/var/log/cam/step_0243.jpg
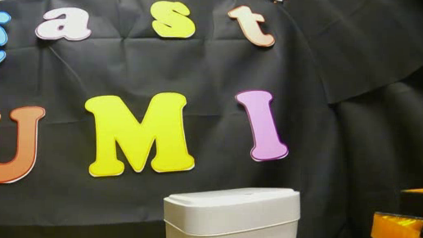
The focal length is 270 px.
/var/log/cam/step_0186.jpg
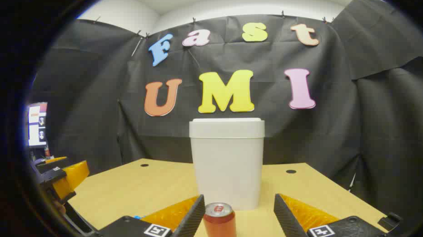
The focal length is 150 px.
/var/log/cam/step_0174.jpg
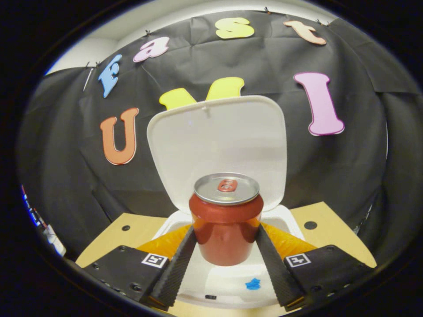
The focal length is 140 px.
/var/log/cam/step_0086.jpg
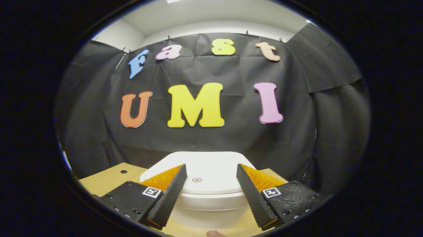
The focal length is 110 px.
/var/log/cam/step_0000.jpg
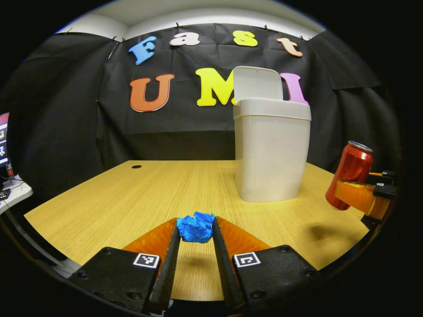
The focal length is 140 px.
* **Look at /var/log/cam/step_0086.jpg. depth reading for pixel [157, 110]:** 62cm
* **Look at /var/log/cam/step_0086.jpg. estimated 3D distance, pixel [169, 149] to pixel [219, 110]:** 40cm
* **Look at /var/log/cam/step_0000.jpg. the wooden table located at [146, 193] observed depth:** 35cm
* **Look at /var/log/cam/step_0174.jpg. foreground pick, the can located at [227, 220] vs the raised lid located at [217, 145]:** The can
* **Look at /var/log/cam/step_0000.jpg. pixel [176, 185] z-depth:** 42cm
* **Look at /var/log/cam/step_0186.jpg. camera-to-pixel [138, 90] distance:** 107cm
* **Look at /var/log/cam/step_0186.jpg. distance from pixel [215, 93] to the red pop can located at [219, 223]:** 81cm
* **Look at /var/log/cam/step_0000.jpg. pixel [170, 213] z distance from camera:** 28cm
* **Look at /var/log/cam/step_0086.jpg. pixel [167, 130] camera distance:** 61cm
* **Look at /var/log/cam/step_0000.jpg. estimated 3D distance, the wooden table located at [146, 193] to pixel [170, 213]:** 12cm
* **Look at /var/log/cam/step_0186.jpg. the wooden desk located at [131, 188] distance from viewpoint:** 51cm
